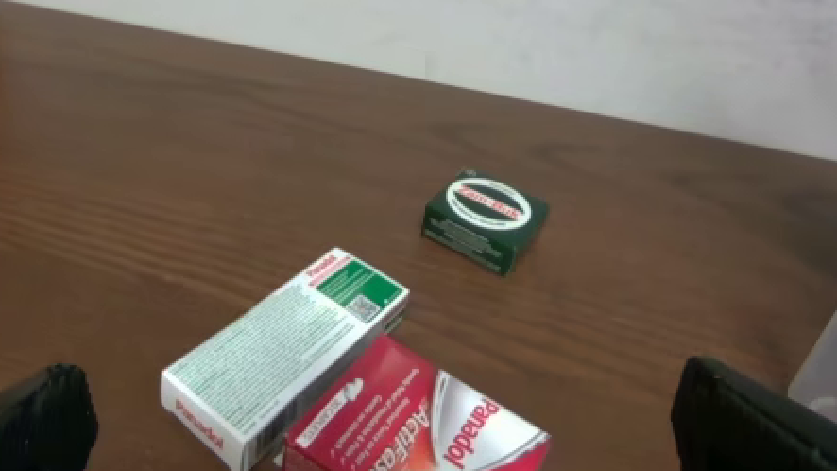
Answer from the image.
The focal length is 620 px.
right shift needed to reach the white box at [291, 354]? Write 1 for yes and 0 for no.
0
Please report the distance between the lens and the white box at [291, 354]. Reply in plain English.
In this image, the depth of the white box at [291, 354] is roughly 27.7 centimeters.
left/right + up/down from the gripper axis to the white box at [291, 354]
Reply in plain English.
To line the gripper up with the white box at [291, 354] in its own frame, it should move 3.4 centimeters left and 12.2 centimeters down.
